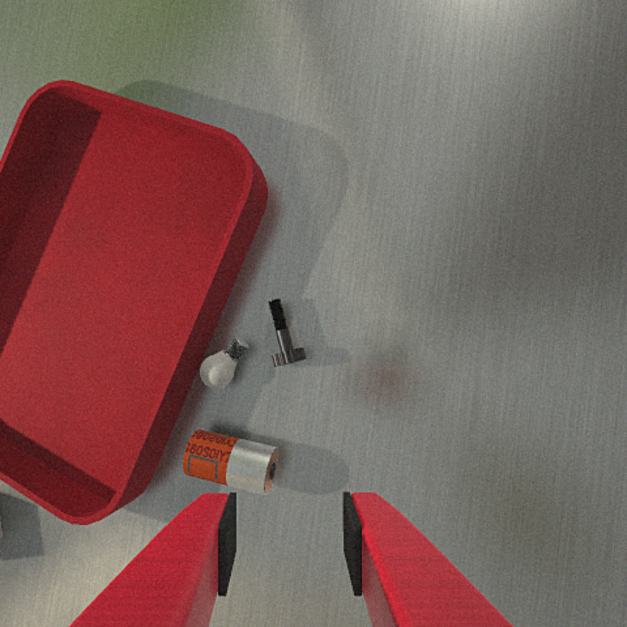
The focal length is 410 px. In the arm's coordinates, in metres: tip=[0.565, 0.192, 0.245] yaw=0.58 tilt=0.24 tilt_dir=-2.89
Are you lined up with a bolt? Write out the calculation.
Bolt: at (284, 337)
Spot straight below the gripper: (352, 407)
Error right in the picture ~ -0.047 m
Error up in the picture ~ 0.051 m
Picture right, in the arm's axes = (cos(yaw), sin(yaw)) = (cos(0.58), sin(0.58)) = (0.836, 0.548)
Picture up, in the arm's axes = (-sin(yaw), cos(yaw)) = (-0.548, 0.836)
Move = error right * picture right + error up * picture up = -0.047 * (0.836, 0.548) + 0.051 * (-0.548, 0.836) = (-0.067, 0.017) m
New position = tip + move = (0.565, 0.192) + (-0.067, 0.017) = (0.498, 0.209) m
Length of the move = sqrt((-0.067)**2 + 0.017**2) = 0.069 m
Lined up (within 0.02 m)? 0.069 >= 0.02, so no
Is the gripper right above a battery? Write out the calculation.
Battery: at (231, 461)
Spot straight below the gripper: (352, 407)
Error right in the picture ~ -0.081 m
Error up in the picture ~ -0.034 m
Picture right, in the arm's axes = (cos(yaw), sin(yaw)) = (cos(0.58), sin(0.58)) = (0.836, 0.548)
Picture up, in the arm's axes = (-sin(yaw), cos(yaw)) = (-0.548, 0.836)
Move = error right * picture right + error up * picture up = -0.081 * (0.836, 0.548) + (-0.034) * (-0.548, 0.836) = (-0.049, -0.073) m
New position = tip + move = (0.565, 0.192) + (-0.049, -0.073) = (0.516, 0.119) m
Length of the move = sqrt((-0.049)**2 + (-0.073)**2) = 0.088 m
Lined up (within 0.02 m)? 0.088 >= 0.02, so no
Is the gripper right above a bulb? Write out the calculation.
Bulb: at (222, 365)
Spot straight below the gripper: (352, 407)
Error right in the picture ~ -0.092 m
Error up in the picture ~ 0.031 m
Picture right, in the arm's axes = (cos(yaw), sin(yaw)) = (cos(0.58), sin(0.58)) = (0.836, 0.548)
Picture up, in the arm's axes = (-sin(yaw), cos(yaw)) = (-0.548, 0.836)
Move = error right * picture right + error up * picture up = -0.092 * (0.836, 0.548) + 0.031 * (-0.548, 0.836) = (-0.094, -0.025) m
New position = tip + move = (0.565, 0.192) + (-0.094, -0.025) = (0.471, 0.167) m
Length of the move = sqrt((-0.094)**2 + (-0.025)**2) = 0.097 m
Lined up (within 0.02 m)? 0.097 >= 0.02, so no
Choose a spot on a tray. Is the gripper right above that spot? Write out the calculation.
Tray: at (88, 297)
Spot straight below the gripper: (352, 407)
Error right in the picture ~ -0.223 m
Error up in the picture ~ 0.089 m
Picture right, in the arm's axes = (cos(yaw), sin(yaw)) = (cos(0.58), sin(0.58)) = (0.836, 0.548)
Picture up, in the arm's axes = (-sin(yaw), cos(yaw)) = (-0.548, 0.836)
Move = error right * picture right + error up * picture up = -0.223 * (0.836, 0.548) + 0.089 * (-0.548, 0.836) = (-0.235, -0.048) m
New position = tip + move = (0.565, 0.192) + (-0.235, -0.048) = (0.330, 0.144) m
Length of the move = sqrt((-0.235)**2 + (-0.048)**2) = 0.240 m
Lined up (within 0.02 m)? 0.240 >= 0.02, so no
